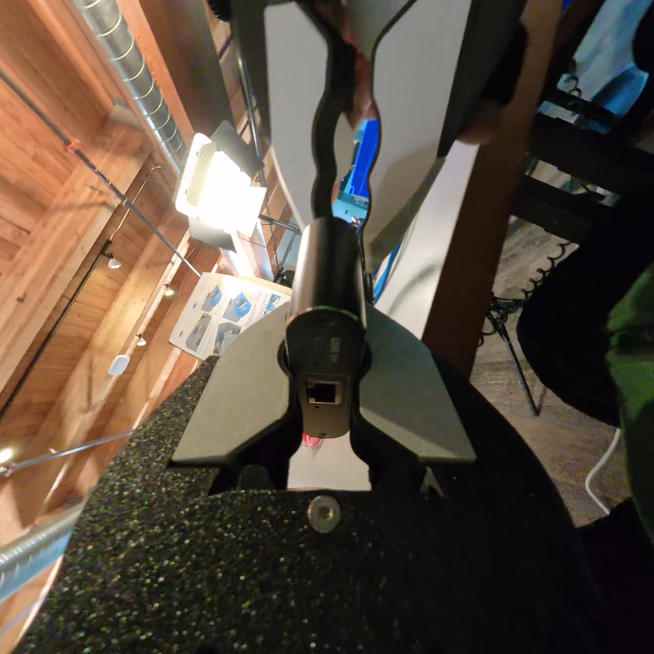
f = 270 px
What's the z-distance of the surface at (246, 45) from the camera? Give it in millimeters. 103
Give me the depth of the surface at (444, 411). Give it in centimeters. 7.4
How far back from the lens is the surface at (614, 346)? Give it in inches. 5.4
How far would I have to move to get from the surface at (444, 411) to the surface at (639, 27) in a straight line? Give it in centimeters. 36.4
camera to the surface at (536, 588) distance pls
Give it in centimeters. 4.1
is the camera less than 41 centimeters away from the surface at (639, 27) Yes.
